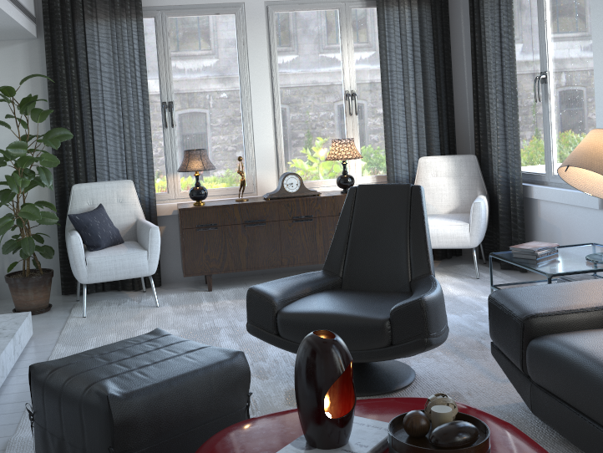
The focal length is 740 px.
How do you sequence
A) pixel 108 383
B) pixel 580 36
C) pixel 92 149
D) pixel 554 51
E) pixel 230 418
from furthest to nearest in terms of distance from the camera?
pixel 92 149 → pixel 554 51 → pixel 580 36 → pixel 230 418 → pixel 108 383

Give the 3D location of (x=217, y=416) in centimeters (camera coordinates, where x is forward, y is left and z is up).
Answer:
(249, 28, -62)

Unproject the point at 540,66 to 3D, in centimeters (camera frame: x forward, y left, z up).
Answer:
(495, -160, 107)

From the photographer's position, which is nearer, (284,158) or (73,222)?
(73,222)

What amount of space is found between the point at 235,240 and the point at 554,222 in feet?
7.02

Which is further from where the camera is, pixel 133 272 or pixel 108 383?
pixel 133 272

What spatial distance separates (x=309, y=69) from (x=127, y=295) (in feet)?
7.16

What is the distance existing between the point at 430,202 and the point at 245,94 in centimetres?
163

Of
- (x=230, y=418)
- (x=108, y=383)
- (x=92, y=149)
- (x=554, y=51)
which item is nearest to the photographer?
(x=108, y=383)

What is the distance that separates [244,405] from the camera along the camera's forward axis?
2.59 m

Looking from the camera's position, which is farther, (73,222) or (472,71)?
(472,71)

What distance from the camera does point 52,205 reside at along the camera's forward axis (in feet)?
16.4

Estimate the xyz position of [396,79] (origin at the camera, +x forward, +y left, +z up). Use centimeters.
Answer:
(565, -73, 113)

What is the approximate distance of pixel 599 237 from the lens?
14.7 feet

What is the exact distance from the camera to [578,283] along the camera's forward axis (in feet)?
9.88

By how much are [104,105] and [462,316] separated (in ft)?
9.43

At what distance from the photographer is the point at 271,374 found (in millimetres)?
3448

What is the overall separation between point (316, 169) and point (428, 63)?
119cm

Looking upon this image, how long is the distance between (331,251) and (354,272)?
16 cm

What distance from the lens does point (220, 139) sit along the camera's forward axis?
561 cm

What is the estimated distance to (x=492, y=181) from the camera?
5575 millimetres

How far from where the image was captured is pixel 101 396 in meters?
2.25

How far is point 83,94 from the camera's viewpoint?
5220 millimetres
